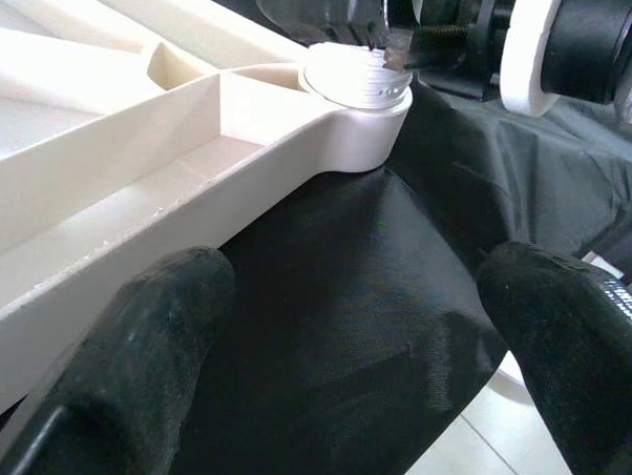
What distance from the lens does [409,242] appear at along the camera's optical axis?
0.218 metres

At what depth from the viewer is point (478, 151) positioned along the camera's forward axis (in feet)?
0.875

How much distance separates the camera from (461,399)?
0.186m

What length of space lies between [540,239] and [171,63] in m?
0.225

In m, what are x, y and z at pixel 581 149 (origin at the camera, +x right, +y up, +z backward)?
(0.199, 0.066, -0.319)

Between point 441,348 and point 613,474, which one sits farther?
point 441,348

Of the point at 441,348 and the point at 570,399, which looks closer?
the point at 570,399

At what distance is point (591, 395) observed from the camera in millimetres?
64

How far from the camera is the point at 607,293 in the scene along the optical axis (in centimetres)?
6.8

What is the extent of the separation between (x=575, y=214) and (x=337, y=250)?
180mm

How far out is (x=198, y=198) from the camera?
13.5 centimetres

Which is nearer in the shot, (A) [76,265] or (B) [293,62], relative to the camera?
(A) [76,265]

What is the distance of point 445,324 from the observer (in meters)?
0.191

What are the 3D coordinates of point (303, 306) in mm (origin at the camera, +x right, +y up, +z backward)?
(-5, -28, -177)

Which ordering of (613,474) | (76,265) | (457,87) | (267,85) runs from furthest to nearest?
(267,85) → (457,87) → (76,265) → (613,474)

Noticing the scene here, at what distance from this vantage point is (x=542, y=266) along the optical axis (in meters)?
0.080

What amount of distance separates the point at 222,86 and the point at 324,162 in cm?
6.2

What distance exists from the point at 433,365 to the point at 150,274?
0.445 feet

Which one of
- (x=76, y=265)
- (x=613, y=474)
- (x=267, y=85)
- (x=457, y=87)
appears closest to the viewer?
(x=613, y=474)

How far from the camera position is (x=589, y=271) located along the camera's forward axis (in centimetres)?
7.3

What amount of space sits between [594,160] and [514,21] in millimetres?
253

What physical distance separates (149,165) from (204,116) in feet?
0.119

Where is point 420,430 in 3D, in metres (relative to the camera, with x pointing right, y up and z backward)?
(0.041, -0.076, -0.167)
